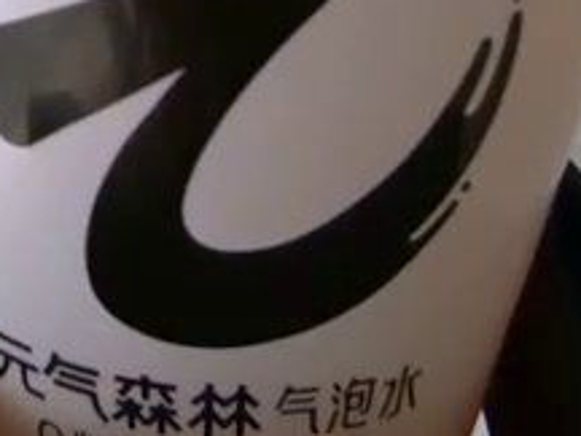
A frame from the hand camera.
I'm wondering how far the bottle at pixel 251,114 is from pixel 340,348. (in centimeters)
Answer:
approximately 2.4 centimeters
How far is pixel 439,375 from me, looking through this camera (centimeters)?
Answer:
approximately 8.5 centimeters
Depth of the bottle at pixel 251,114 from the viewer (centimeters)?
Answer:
approximately 6.2 centimeters
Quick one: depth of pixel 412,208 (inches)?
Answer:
approximately 2.8 inches
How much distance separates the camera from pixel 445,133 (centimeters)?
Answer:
approximately 6.8 centimeters
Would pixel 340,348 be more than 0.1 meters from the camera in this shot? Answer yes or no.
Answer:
no
